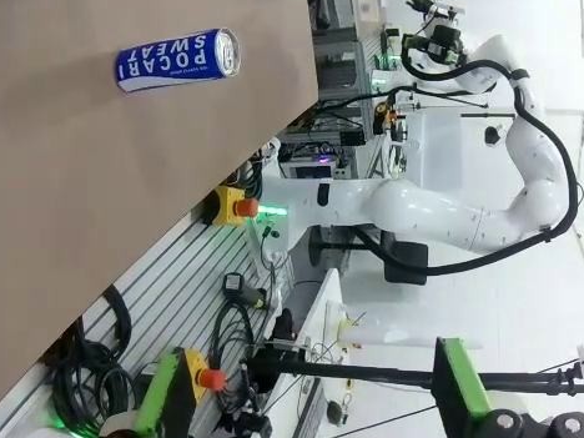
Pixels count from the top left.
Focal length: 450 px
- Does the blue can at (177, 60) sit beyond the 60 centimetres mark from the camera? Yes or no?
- no
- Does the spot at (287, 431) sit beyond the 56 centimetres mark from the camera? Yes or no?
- yes
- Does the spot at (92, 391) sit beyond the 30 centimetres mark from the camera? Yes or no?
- yes
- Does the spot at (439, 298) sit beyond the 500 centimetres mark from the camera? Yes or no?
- no
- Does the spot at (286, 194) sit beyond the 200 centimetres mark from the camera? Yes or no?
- no
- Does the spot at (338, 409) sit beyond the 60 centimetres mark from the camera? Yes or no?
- yes
